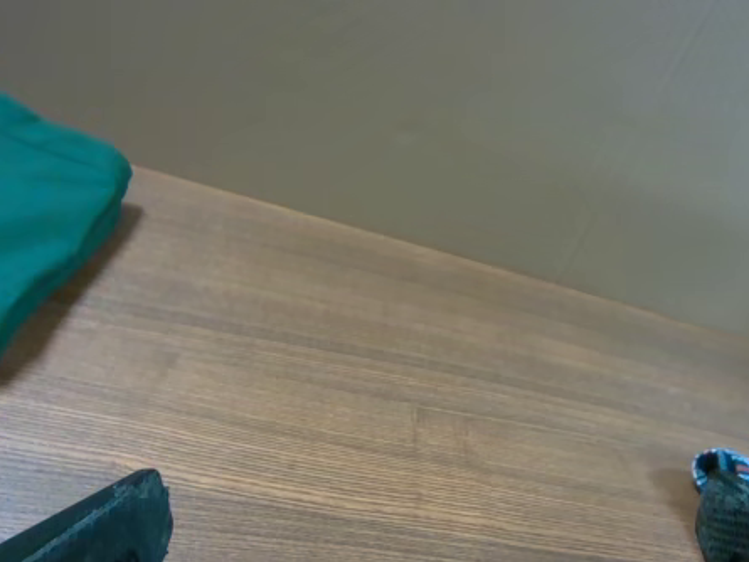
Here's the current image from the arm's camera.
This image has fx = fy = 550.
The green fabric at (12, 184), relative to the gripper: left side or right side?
left

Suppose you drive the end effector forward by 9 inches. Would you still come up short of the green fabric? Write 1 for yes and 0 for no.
1

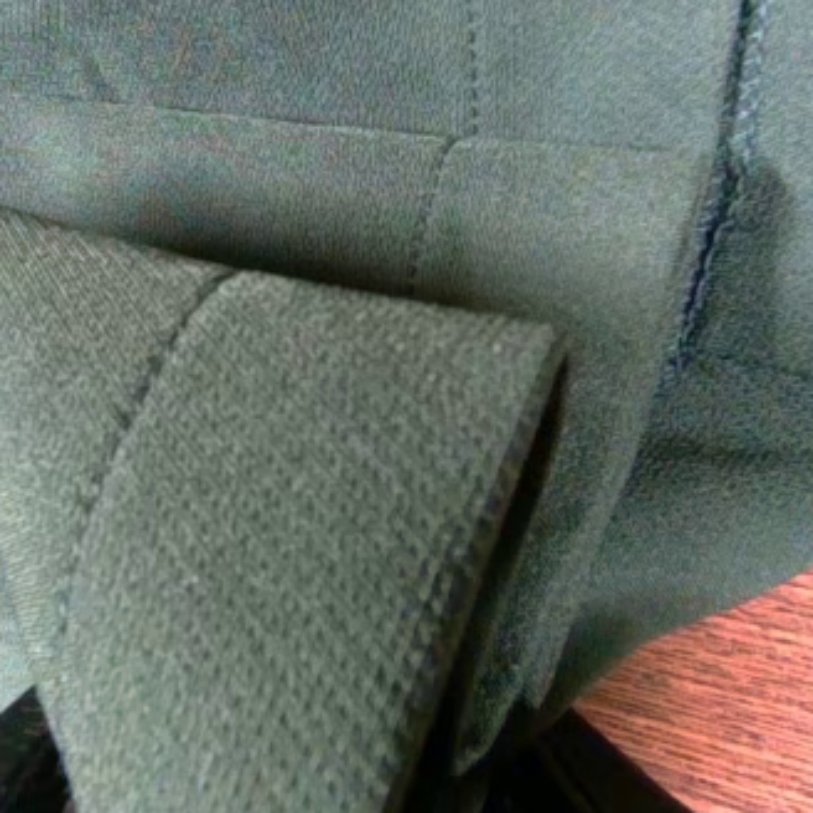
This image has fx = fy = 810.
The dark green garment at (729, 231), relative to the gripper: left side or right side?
right

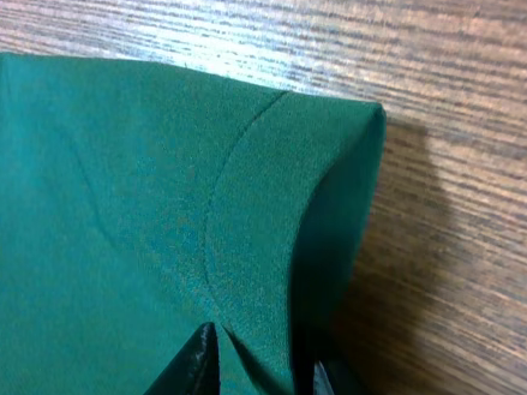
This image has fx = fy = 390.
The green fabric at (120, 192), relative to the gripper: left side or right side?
left

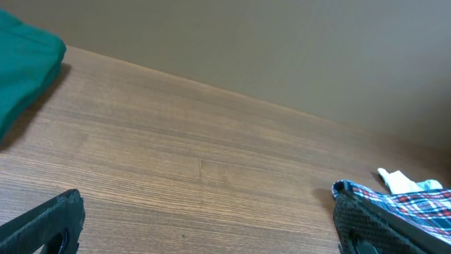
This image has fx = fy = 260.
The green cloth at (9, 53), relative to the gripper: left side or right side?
left

